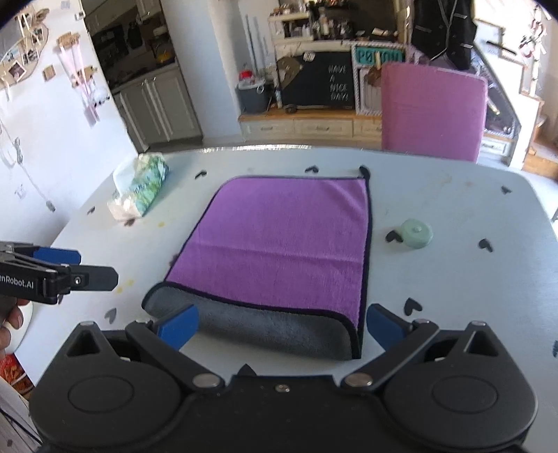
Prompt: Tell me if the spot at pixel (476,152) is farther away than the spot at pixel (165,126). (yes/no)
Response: No.

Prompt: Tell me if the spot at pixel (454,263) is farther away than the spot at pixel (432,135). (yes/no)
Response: No.

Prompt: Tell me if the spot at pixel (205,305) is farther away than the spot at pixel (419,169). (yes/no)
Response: No.

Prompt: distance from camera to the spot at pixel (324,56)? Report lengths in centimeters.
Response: 158cm.

